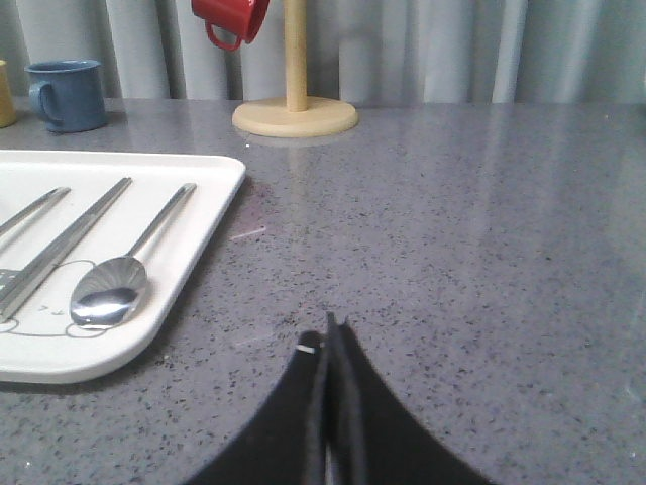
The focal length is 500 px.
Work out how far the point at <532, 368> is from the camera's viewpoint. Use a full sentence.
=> The depth of the point at <532, 368> is 0.221 m.
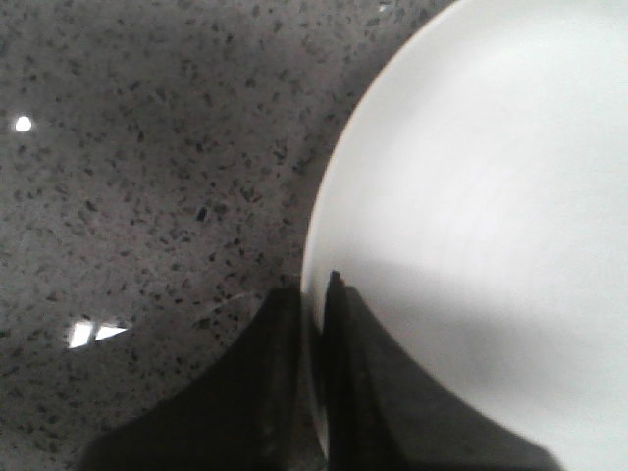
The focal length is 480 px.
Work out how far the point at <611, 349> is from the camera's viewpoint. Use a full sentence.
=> The depth of the point at <611, 349> is 0.145 m.
